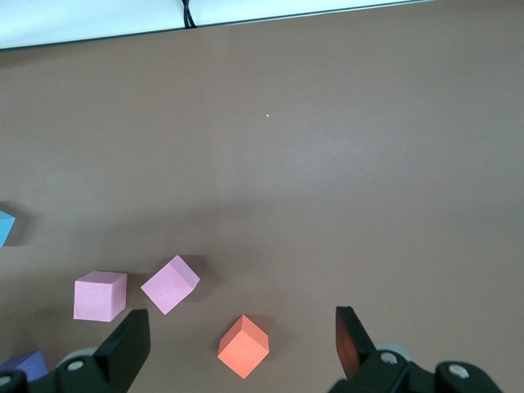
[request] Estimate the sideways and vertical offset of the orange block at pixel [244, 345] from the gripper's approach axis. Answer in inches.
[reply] left: 0.7 inches, down: 8.6 inches
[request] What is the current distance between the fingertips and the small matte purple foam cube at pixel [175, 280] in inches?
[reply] 14.6 inches
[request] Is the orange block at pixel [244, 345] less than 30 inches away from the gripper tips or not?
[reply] yep
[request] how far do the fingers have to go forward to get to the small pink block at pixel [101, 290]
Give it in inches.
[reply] 13.0 inches
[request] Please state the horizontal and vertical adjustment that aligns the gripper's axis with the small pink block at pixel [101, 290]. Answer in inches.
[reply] left: 9.7 inches, down: 5.0 inches
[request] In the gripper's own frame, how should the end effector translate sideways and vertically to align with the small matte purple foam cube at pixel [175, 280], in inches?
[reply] left: 5.0 inches, down: 4.4 inches
